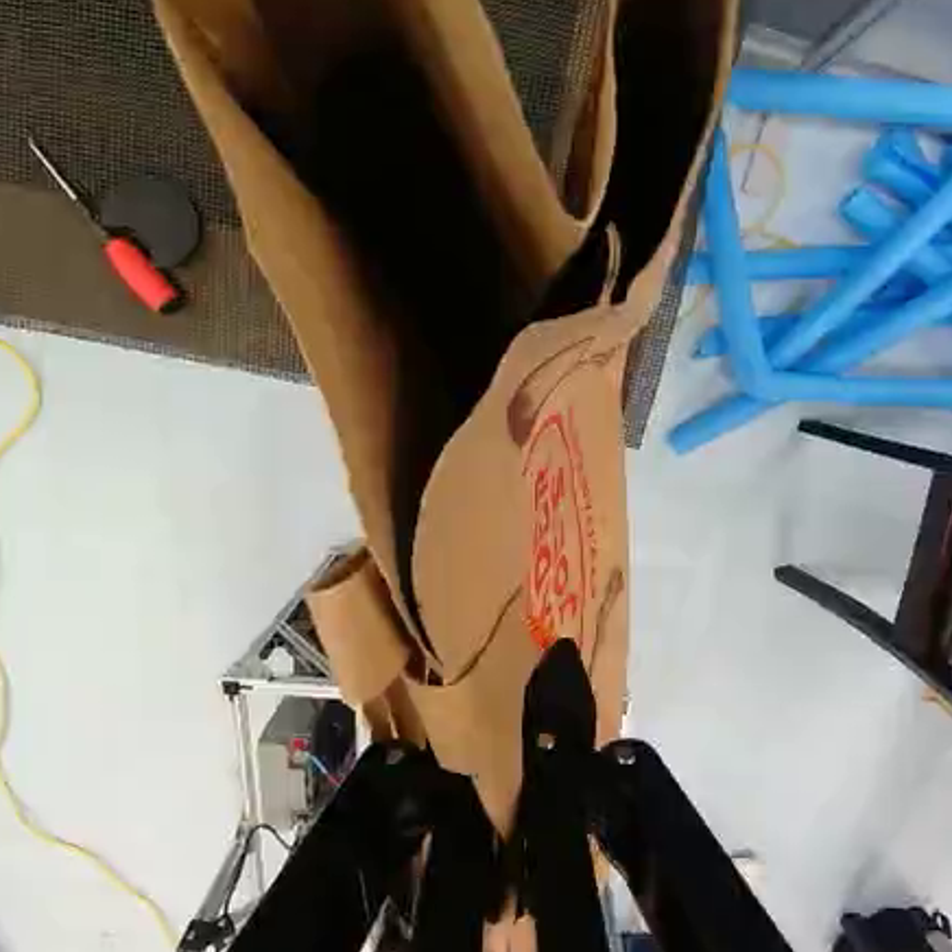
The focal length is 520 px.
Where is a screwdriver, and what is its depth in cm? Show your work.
Position in the image: (125, 254)
Edges: (42, 165), (171, 308)
Apparent span = sqrt((171 - 42)**2 + (308 - 165)**2) = 193 px
Physical span ~ 16.2 cm
Distance = focal length * physical span / apparent span = 520 * 16.2 / 193 = 43.6 cm
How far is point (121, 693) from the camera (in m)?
1.339
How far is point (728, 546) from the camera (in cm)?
127.2
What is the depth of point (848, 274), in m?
0.941
